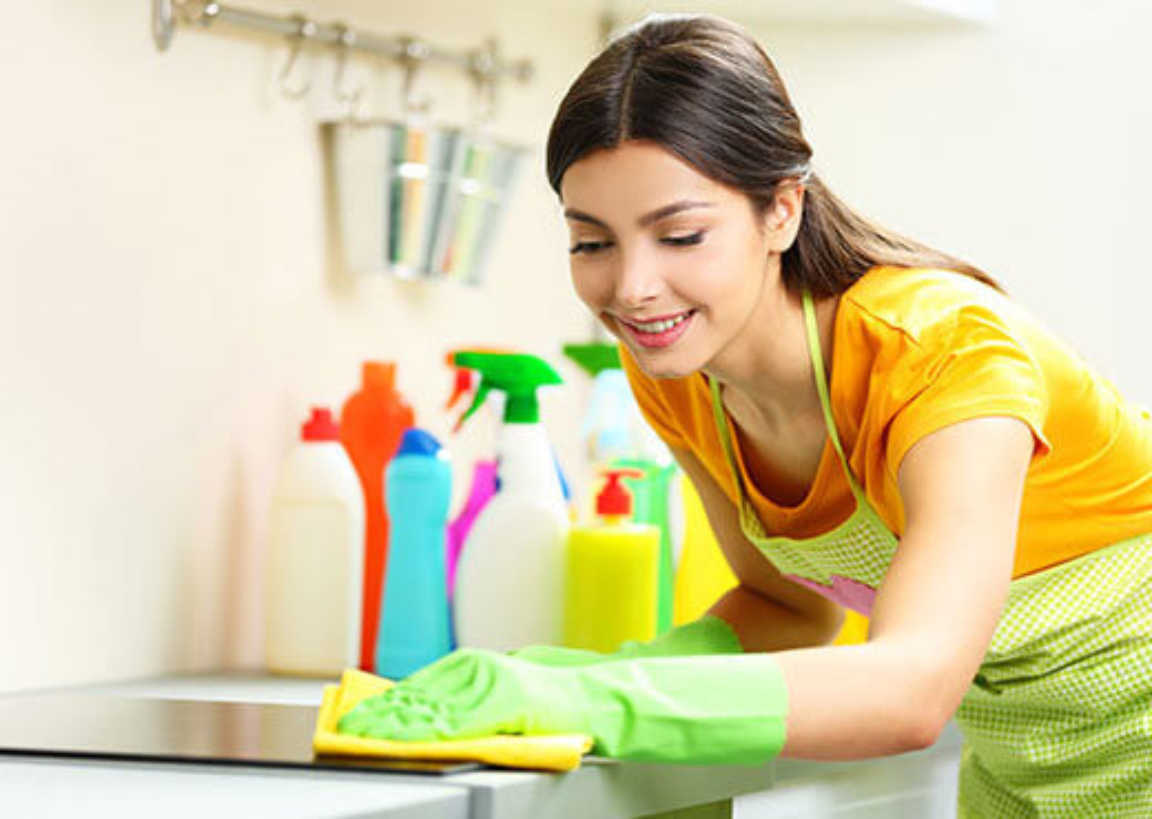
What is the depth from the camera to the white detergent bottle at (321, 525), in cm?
256.7
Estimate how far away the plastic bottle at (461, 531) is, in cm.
267.5
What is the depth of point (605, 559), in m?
2.509
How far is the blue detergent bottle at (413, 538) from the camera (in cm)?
252.1
